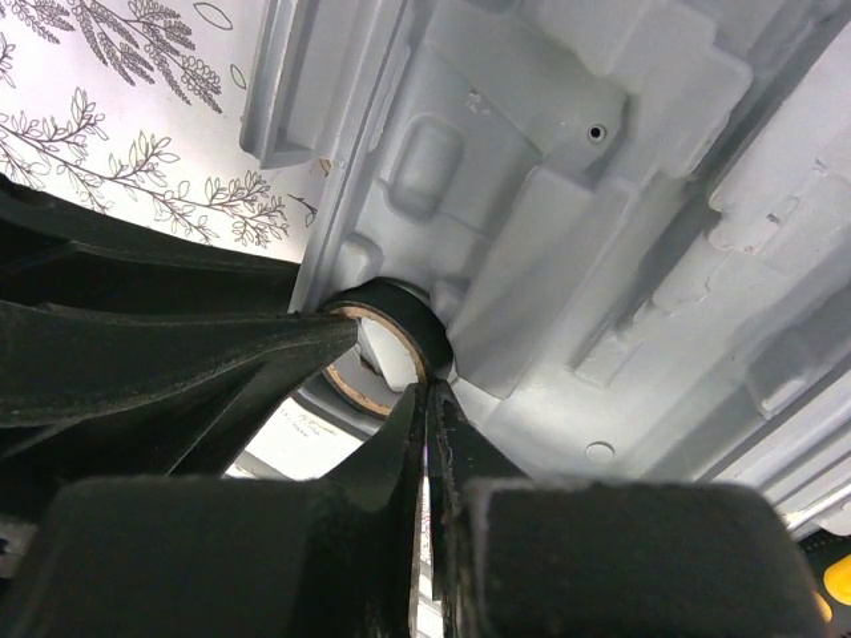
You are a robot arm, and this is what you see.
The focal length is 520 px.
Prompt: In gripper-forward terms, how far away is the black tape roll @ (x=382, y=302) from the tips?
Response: Around 0.5 cm to go.

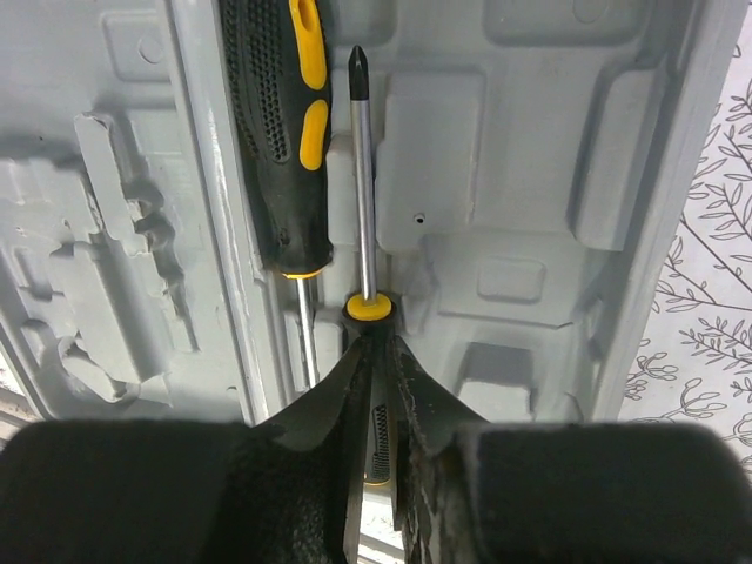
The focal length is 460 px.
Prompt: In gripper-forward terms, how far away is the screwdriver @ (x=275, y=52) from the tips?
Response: Around 3.3 cm to go.

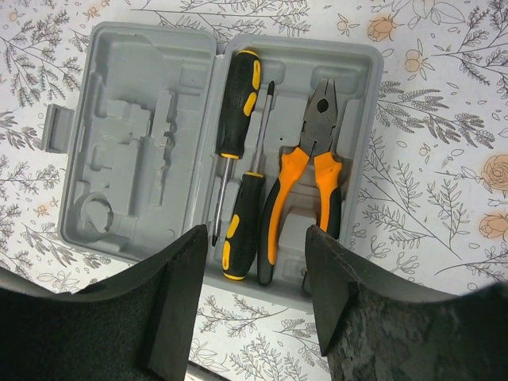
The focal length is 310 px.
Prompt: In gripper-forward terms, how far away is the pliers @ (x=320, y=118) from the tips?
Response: Around 11.0 cm to go.

